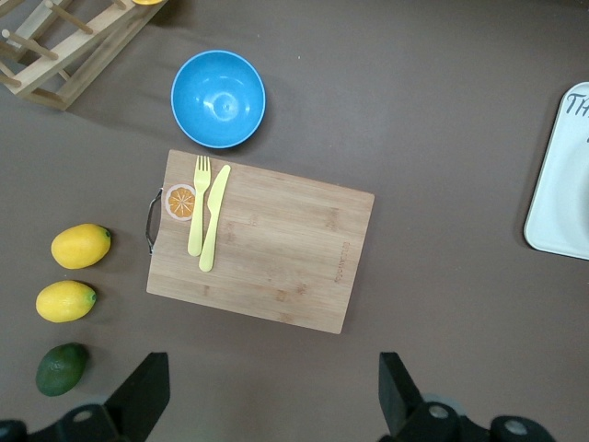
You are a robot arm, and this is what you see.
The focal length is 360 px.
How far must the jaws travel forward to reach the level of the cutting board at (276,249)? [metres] 0.406 metres
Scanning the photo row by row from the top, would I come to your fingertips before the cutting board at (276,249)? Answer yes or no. no
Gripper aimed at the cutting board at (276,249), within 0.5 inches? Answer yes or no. no
